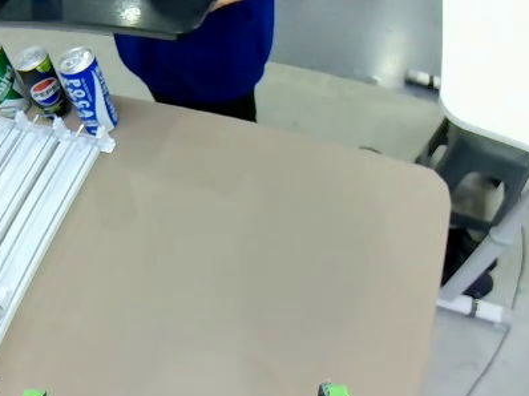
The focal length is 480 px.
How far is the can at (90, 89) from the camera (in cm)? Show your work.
Actual size: about 5.3 cm
Edges: (70, 98), (106, 83)
Size in the image = sqrt((106 - 70)^2 + (98 - 83)^2) = 39 px
Distance from the camera = focal length * actual size / size in the image = 480 * 5.3 / 39 = 65.2 cm
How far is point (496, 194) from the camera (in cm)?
144.4
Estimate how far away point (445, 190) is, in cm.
59.0
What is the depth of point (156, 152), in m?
0.67
